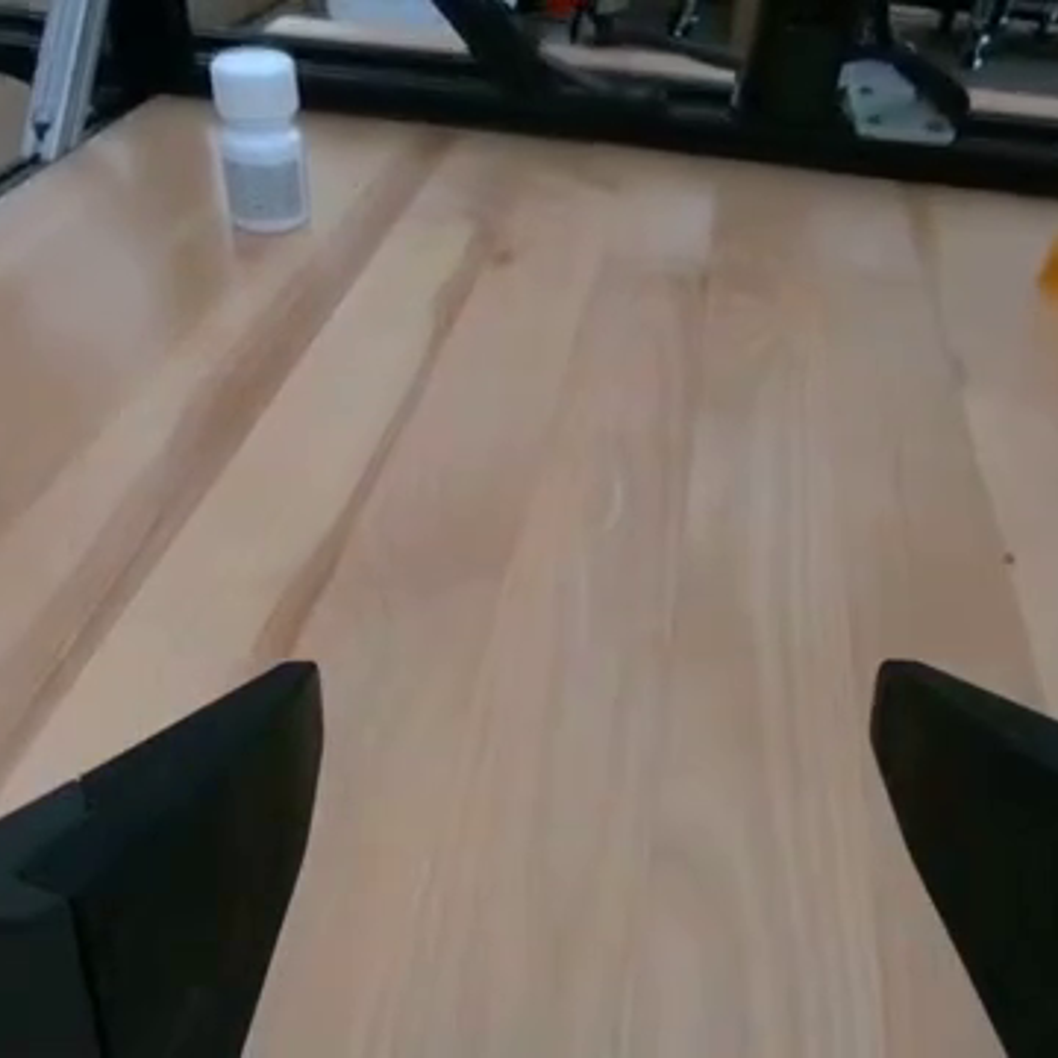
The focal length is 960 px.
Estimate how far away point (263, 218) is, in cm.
41.1
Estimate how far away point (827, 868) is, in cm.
20.2
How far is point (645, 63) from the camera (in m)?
0.56
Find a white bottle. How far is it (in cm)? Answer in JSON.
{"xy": [254, 72], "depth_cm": 37.4}
